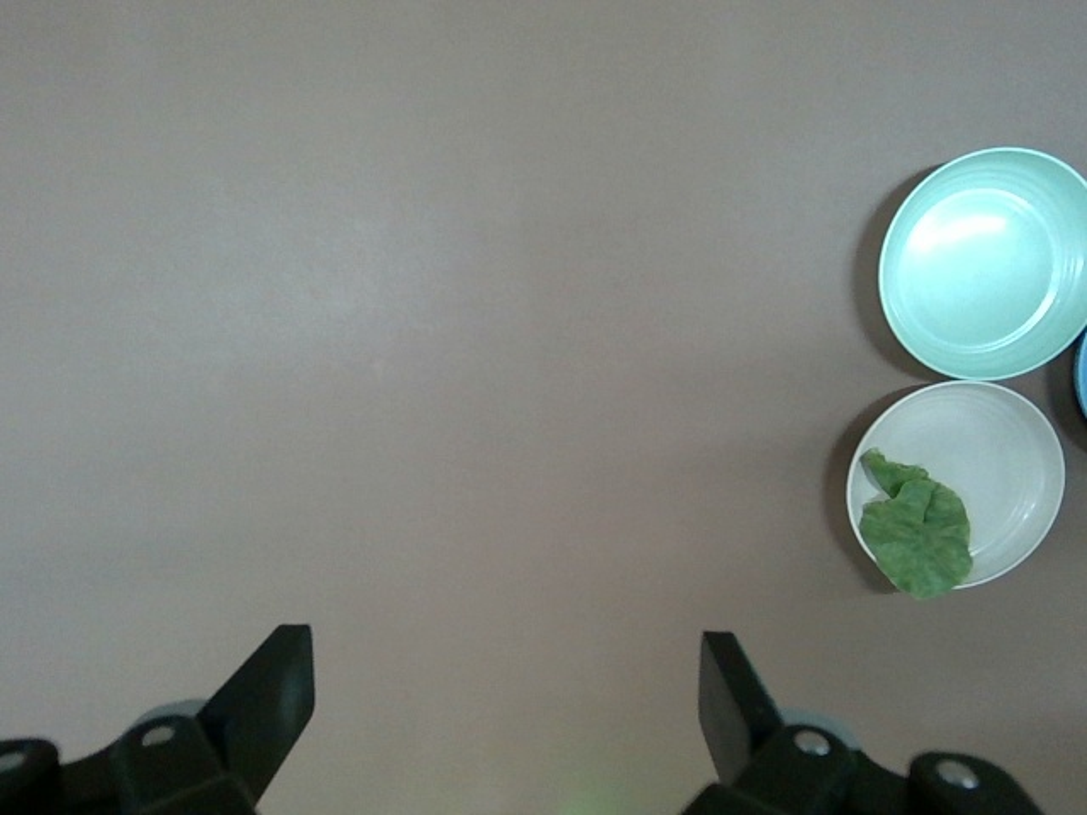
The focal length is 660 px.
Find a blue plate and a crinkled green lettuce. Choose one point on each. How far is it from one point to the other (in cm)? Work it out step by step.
Blue plate: at (982, 262), depth ~ 58.2 cm
Crinkled green lettuce: at (914, 530), depth ~ 61.0 cm
Gap across the image ~ 24.8 cm
Depth gap = 61.0 - 58.2 = 2.8 cm
Straight-line distance = sqrt(gap across the image**2 + depth gap**2) = sqrt(24.8**2 + 2.8**2) = 25.0 cm
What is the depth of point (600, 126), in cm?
57.4
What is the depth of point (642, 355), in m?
0.60
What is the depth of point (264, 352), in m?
0.61
